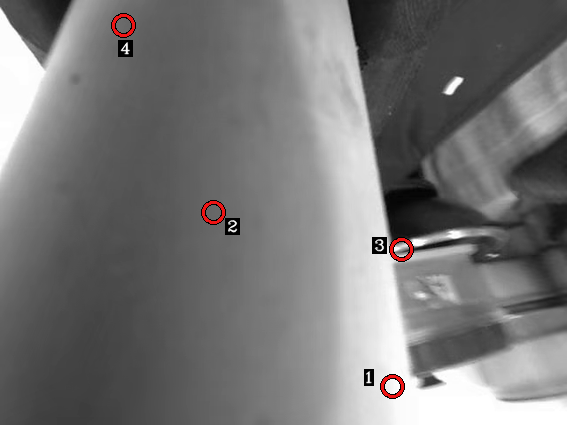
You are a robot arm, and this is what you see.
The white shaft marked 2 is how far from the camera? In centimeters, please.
Approximately 4.7 centimeters

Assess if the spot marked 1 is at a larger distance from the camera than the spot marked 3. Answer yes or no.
No

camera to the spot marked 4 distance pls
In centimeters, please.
Approximately 6.1 centimeters

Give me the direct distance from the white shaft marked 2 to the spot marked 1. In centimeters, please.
Approximately 3.3 centimeters

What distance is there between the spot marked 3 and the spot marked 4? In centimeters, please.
Approximately 53.5 centimeters

